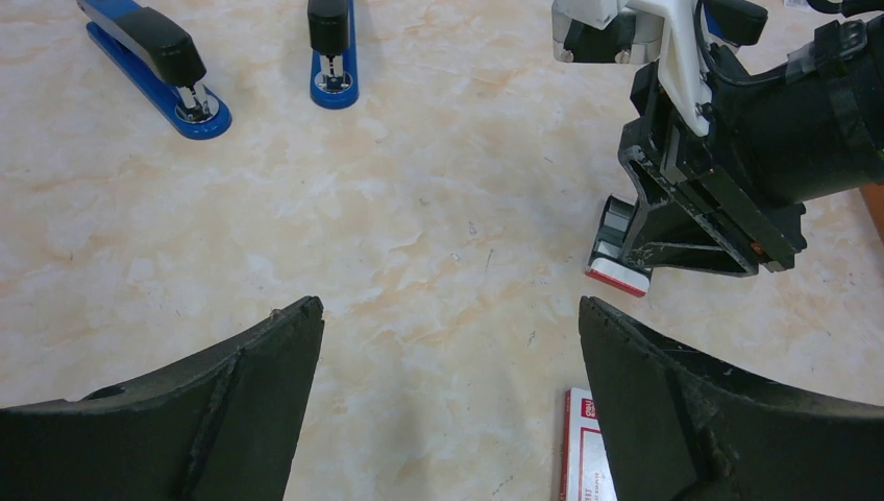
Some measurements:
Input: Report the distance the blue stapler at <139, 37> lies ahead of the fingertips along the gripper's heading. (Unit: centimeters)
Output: 19.3 centimeters.
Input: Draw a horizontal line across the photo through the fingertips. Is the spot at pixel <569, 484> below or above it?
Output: Below.
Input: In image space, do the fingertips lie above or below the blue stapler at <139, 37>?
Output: Below.
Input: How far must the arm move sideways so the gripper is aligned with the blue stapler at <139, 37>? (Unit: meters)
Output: Left: 0.190 meters.
